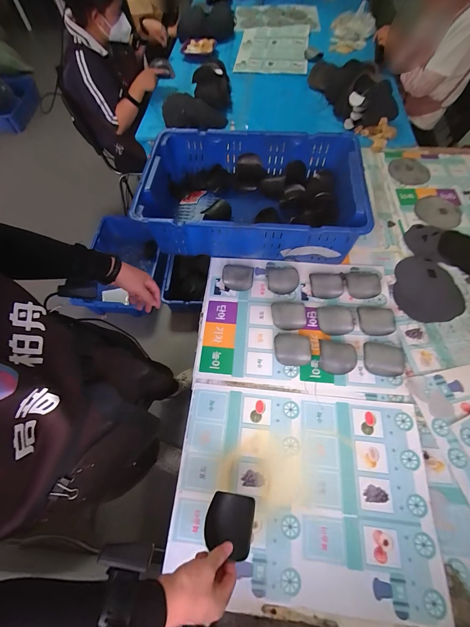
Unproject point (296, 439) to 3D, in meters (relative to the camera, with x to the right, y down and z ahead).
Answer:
(0.142, 0.294, 0.654)

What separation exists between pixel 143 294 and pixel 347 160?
80.0 cm

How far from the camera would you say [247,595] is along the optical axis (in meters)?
0.533

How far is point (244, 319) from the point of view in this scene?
0.796 meters

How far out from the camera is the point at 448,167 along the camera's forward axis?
3.726ft

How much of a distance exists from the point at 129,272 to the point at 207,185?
57.5 cm

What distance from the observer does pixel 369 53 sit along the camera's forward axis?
1606 millimetres

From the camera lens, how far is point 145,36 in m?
1.565

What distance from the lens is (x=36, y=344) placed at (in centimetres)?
31.9

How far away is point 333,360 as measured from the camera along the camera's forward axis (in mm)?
712

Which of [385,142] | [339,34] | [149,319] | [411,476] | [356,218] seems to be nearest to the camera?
[411,476]

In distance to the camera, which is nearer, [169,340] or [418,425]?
[418,425]

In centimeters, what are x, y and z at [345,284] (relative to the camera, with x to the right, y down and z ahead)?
(33.4, -8.7, 83.7)

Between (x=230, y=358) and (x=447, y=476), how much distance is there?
54.9cm

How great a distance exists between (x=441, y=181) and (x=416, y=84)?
0.865 m

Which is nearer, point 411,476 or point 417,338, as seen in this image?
point 411,476

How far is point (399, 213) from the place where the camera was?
100.4cm

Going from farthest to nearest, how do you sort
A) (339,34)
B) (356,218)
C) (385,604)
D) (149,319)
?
1. (339,34)
2. (149,319)
3. (356,218)
4. (385,604)

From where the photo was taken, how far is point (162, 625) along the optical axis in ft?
1.198

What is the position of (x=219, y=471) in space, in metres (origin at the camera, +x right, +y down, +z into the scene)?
(-0.036, 0.354, 0.624)

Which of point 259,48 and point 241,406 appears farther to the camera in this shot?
point 259,48

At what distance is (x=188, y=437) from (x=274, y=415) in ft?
0.697

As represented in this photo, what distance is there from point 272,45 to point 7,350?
92.97 inches
